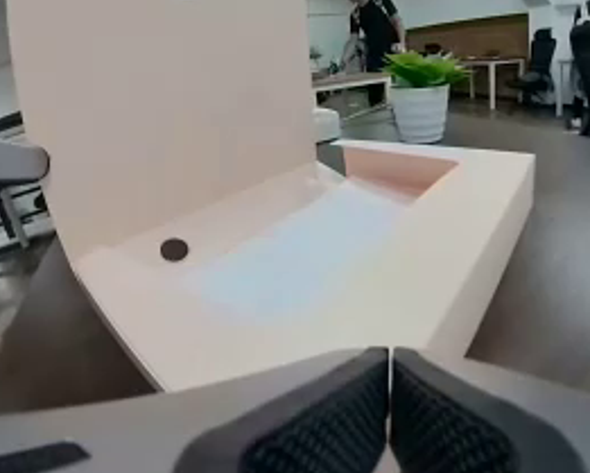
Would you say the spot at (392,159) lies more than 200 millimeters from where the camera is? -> Yes
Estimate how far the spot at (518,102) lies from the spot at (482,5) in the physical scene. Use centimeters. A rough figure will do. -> 168 centimeters
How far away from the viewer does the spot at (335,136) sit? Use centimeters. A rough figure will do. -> 65 centimeters
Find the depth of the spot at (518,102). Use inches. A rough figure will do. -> 161 inches
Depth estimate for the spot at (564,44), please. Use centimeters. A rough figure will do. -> 307 centimeters
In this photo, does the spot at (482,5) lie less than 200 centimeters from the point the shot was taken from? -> No
